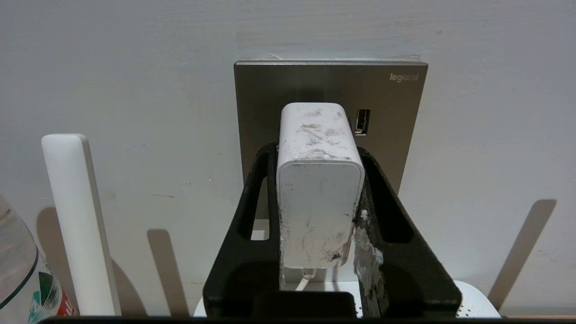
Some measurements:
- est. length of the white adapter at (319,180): 70 mm.
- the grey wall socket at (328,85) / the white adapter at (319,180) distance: 57 mm.
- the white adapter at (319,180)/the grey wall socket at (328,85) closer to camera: The white adapter.
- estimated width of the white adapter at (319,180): 29 mm.
